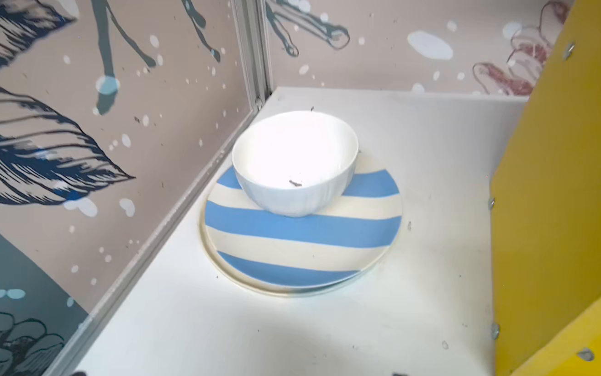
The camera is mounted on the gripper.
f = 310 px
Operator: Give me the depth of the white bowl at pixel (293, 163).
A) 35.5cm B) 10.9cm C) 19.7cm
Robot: A) 35.5cm
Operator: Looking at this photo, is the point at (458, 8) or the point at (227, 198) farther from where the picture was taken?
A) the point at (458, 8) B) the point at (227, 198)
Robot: A) the point at (458, 8)
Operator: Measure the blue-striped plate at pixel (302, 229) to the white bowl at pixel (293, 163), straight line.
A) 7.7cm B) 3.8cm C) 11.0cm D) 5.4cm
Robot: A) 7.7cm
